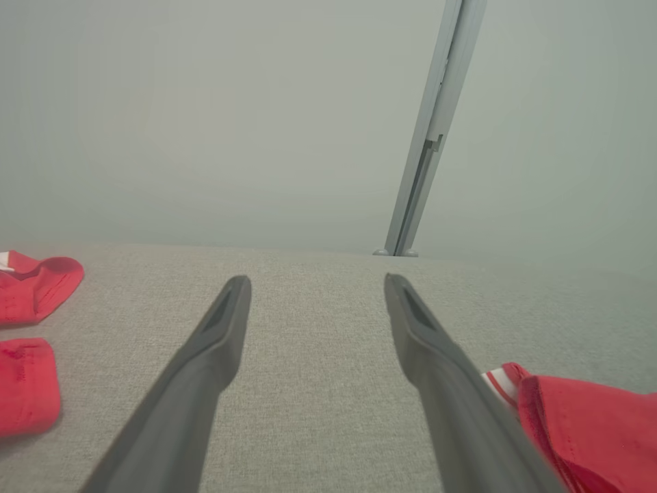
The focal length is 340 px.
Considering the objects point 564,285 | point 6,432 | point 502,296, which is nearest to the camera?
point 6,432

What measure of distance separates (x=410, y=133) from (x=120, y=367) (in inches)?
24.47

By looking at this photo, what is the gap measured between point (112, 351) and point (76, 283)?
109mm

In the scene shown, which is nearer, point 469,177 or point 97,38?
point 97,38

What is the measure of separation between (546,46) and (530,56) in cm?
3.3

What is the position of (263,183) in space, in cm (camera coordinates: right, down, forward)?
(-12.5, -12.2, 66.1)

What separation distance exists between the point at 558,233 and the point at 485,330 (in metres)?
0.677

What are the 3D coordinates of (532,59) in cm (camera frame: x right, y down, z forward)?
(38.9, -35.6, 64.7)

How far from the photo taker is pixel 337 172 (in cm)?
67.7

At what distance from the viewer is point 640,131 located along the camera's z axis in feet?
2.440

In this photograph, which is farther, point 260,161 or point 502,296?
point 260,161

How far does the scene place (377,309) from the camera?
0.325 m

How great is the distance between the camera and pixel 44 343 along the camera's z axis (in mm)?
222

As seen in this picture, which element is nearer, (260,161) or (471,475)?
(471,475)

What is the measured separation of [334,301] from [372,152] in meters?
0.427

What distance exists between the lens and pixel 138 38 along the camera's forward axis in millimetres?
524

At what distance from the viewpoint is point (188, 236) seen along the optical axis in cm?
67.8

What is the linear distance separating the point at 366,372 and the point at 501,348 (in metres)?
0.134

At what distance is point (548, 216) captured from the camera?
0.808 meters

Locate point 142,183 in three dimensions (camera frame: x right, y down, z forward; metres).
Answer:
(-0.344, -0.116, 0.619)

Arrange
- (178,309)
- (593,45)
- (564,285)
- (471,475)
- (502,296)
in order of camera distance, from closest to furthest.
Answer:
(471,475), (178,309), (502,296), (564,285), (593,45)

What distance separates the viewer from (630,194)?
0.813m

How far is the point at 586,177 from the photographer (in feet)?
2.546
